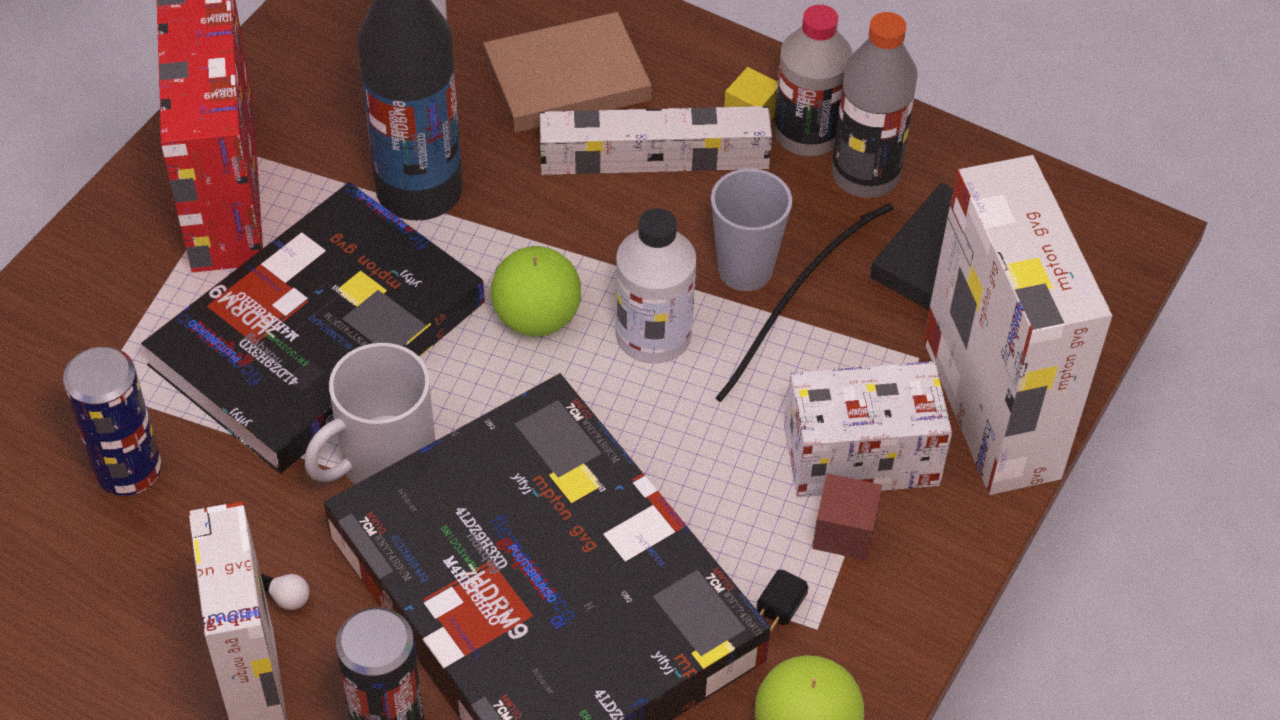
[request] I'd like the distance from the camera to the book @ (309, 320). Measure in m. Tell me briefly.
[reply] The camera is separated from the book @ (309, 320) by 1.80 m.
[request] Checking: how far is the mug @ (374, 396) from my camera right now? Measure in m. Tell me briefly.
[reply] Relative to the camera, the mug @ (374, 396) sits at a depth of 1.76 m.
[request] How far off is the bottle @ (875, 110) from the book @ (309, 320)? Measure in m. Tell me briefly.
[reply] distance from the book @ (309, 320) to the bottle @ (875, 110) is roughly 0.50 m
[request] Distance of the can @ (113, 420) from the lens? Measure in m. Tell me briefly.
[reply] The can @ (113, 420) appears at a camera distance of 1.65 m.
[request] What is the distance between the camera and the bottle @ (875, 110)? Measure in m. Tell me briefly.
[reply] The range from the camera to the bottle @ (875, 110) is 1.84 m.
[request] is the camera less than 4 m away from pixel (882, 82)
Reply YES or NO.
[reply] YES.
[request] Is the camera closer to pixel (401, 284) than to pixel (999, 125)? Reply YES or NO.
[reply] YES.
